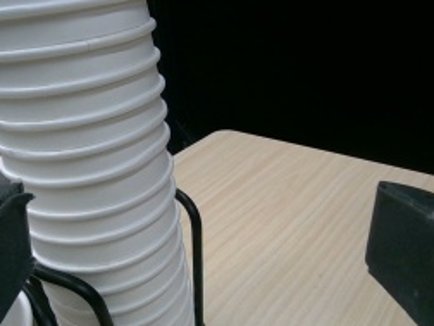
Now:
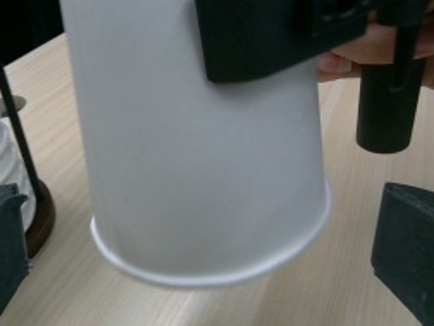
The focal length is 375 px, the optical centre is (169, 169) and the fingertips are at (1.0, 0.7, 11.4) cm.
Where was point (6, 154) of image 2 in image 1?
[186, 310]
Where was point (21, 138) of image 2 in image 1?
[198, 279]
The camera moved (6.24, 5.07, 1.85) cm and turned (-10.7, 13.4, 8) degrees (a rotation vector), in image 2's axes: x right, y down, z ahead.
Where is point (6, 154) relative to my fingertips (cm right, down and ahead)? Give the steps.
Same point in image 1: (186, 310)
Lens distortion: small
With the camera's turn undone = (186, 310) rotated by (10.7, -13.4, -8) degrees = (113, 238)
Parallax in x = 113 − 6 = 107 px
Pixels from centre = 113 − 169 = -56 px
Depth = (focal length × move right − pixels from centre × move ahead) / parallax = (375 × 6.24 − (-56) × 1.85) / 107 = (2340 − (-103.6)) / 107 = 2443.6 / 107 = 22.8 cm
Right of the camera = (x − centre x) × depth / focal length = (6 − 169) × 22.8 / 375 = -9.9 cm
Down from the camera = (y − centre y) × depth / focal length = (154 − 169) × 22.8 / 375 = -0.9 cm
From the fingertips = (right, down, depth) − fingertips = (-9.9, -0.9, 22.8) − (1.0, 0.7, 11.4) = (-10.9, -1.6, 11.4) cm
If I closed now, would that point be between the fingertips? no
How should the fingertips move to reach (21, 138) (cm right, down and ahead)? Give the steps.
Same point in image 1: (198, 279)
Lens distortion: small
With the camera's turn undone = (198, 279) rotated by (10.7, -13.4, -8) degrees = (120, 208)
Parallax in x = 120 − 21 = 99 px
Pixels from centre = 120 − 169 = -49 px
Depth = (focal length × move right − pixels from centre × move ahead) / parallax = (375 × 6.24 − (-49) × 1.85) / 99 = (2340 − (-90.65)) / 99 = 2430.65 / 99 = 24.6 cm
Right of the camera = (x − centre x) × depth / focal length = (21 − 169) × 24.6 / 375 = -9.7 cm
Down from the camera = (y − centre y) × depth / focal length = (138 − 169) × 24.6 / 375 = -2.0 cm
From the fingertips = (right, down, depth) − fingertips = (-9.7, -2.0, 24.6) − (1.0, 0.7, 11.4) = (-10.7, -2.7, 13.2) cm
If I closed now, would that point be between the fingertips? no
